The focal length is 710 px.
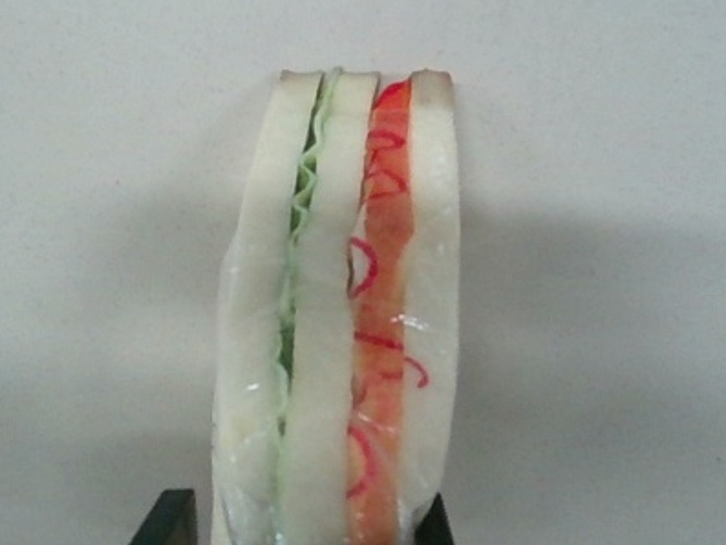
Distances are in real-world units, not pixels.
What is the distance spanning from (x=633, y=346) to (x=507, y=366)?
4.0 centimetres

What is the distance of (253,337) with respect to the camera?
141 millimetres

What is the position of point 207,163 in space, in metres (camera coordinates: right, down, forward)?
(-0.043, -0.030, 0.198)

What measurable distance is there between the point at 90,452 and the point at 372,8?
0.16 meters

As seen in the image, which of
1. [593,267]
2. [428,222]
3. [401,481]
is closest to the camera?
[401,481]

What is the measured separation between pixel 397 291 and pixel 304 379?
0.03 meters

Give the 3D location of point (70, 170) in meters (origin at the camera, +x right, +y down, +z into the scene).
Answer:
(-0.081, -0.028, 0.196)

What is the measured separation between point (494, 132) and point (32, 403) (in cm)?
15.9

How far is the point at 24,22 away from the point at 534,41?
13.5 cm

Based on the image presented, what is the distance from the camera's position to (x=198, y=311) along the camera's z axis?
0.21 m

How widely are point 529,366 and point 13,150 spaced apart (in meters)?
0.16

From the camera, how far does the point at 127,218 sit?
0.20 m

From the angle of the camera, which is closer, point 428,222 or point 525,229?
point 428,222

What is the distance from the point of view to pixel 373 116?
0.18m

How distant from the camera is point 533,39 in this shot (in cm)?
19.4

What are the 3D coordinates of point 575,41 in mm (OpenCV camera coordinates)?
(58, -63, 195)

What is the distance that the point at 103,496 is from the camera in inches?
8.75

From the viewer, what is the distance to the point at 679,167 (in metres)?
0.20

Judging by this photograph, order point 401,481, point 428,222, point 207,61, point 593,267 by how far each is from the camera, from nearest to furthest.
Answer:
point 401,481
point 428,222
point 207,61
point 593,267

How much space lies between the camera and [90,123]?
193 millimetres

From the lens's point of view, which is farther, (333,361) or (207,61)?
(207,61)

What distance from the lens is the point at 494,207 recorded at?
20.5 centimetres

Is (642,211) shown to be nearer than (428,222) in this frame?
No
